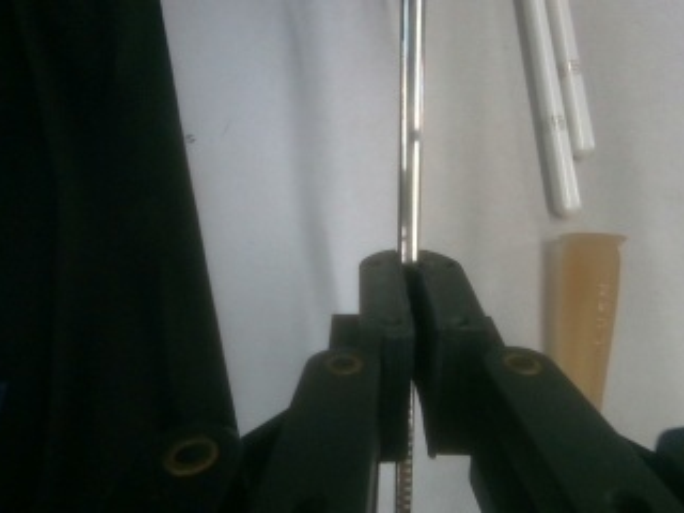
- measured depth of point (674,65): 0.171 m
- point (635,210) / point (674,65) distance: 0.060 m
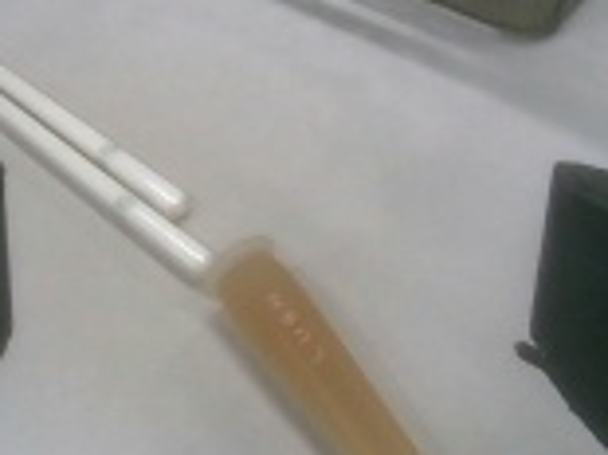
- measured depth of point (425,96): 0.255 m
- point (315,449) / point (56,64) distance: 0.159 m
